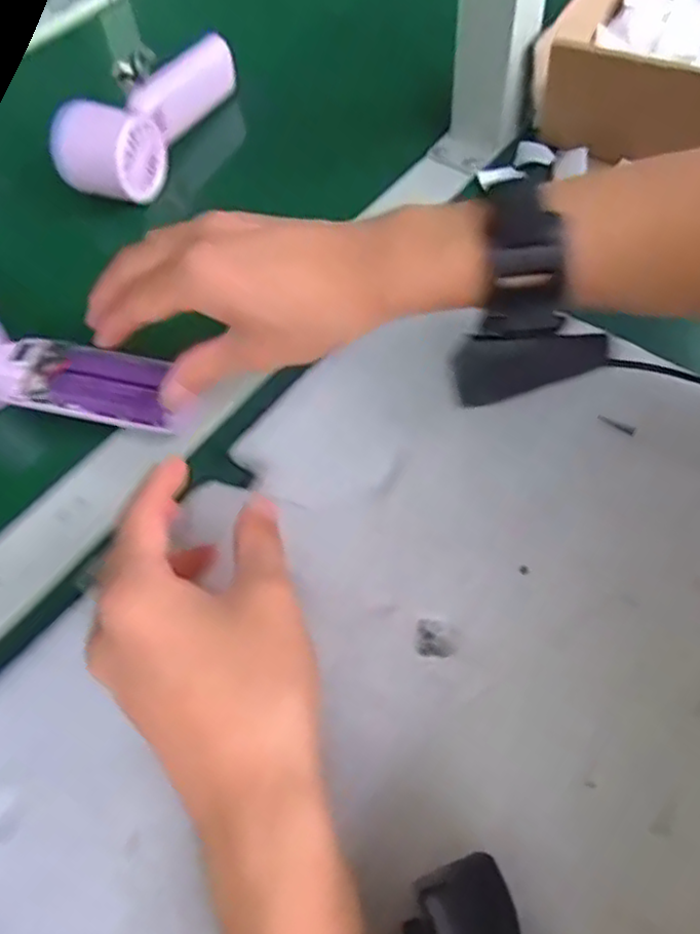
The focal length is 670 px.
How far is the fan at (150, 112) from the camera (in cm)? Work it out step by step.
Edges: (53, 164), (236, 75)
Actual span ≈ 14.9 cm
Span in the image = sqrt((236 - 53)^2 + (164 - 75)^2) = 203 px
Distance = focal length * actual span / span in the image = 670 * 14.9 / 203 = 49.2 cm
